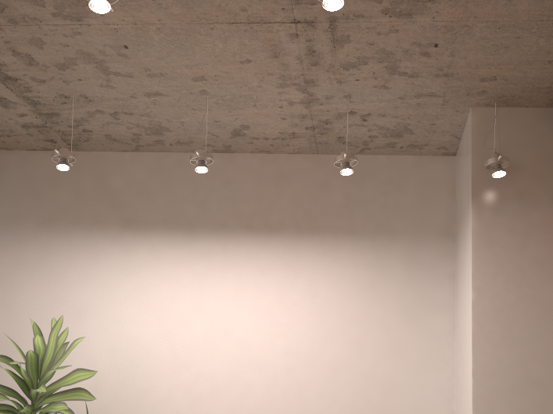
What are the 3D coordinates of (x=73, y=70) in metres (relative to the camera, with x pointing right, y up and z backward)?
(-1.12, 0.75, -3.96)

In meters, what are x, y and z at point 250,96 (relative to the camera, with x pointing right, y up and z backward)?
(-0.15, 0.64, -4.10)

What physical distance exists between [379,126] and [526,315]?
1.48m

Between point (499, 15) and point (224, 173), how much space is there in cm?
227

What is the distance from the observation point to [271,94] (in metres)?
4.06

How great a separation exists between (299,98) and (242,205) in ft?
3.33

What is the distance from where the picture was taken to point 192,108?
430cm

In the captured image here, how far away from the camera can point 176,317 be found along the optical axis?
4.58 meters

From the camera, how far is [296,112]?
13.9 feet

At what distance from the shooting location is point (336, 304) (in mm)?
4473

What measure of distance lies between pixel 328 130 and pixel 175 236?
1.28 meters

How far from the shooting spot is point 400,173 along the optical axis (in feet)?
15.5

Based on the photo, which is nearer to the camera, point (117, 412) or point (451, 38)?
point (451, 38)

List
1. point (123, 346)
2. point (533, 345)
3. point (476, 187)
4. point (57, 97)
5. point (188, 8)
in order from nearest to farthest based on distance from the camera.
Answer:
point (188, 8)
point (533, 345)
point (476, 187)
point (57, 97)
point (123, 346)

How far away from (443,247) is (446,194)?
364 mm

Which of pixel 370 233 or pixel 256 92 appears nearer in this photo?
pixel 256 92

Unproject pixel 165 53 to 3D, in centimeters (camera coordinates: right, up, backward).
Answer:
(-58, 80, -371)

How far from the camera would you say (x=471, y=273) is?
3727 mm

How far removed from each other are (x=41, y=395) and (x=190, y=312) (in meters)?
1.11

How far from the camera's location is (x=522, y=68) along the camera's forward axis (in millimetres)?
3598

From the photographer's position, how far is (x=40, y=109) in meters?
4.47

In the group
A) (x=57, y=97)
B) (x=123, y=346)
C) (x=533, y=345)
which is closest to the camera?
(x=533, y=345)
